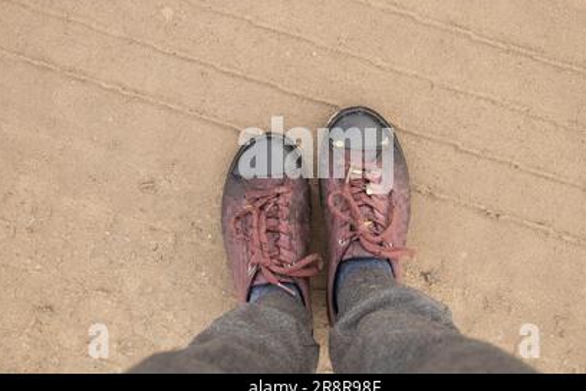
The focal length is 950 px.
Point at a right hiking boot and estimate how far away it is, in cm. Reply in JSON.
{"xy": [362, 193], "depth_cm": 110.4}
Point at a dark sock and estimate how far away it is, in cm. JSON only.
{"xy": [361, 281], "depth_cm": 103.8}
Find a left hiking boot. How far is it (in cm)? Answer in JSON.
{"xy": [267, 220], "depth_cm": 110.0}
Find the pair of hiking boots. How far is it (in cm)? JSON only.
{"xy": [287, 207], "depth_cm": 109.4}
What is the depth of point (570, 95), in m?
1.11
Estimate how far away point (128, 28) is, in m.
1.11
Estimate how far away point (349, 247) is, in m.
1.07
